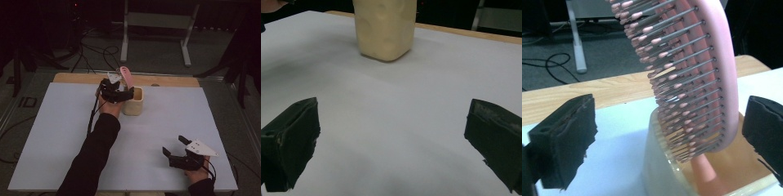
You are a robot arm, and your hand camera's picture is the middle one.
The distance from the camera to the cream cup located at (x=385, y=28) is 260 millimeters.
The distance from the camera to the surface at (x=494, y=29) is 1537 millimeters.
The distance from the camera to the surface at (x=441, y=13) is 1665 millimeters.
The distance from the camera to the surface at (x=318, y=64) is 304 millimeters.
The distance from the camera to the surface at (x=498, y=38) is 434 millimeters.
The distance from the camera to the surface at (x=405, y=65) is 297 millimeters.
